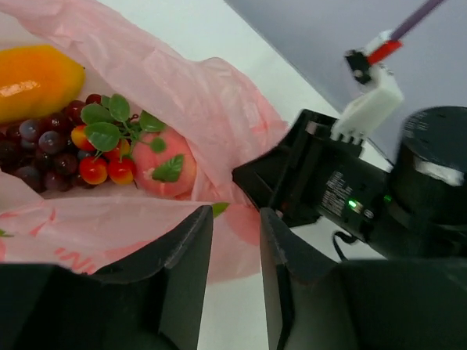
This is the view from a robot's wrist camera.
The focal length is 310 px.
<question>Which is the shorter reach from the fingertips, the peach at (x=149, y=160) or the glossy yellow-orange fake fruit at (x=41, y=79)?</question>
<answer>The peach</answer>
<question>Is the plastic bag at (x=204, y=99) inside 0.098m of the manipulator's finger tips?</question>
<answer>Nope</answer>
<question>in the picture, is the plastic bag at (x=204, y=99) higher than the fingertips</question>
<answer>Yep</answer>
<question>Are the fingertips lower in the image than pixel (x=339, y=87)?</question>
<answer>Yep</answer>
